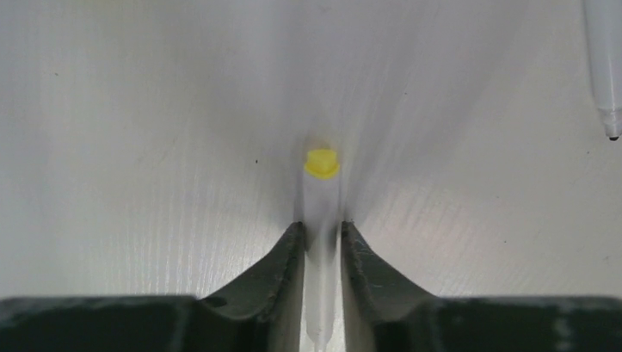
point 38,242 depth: 0.159 meters
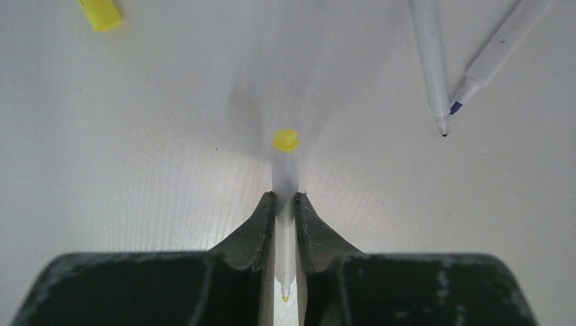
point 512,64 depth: 0.151 meters
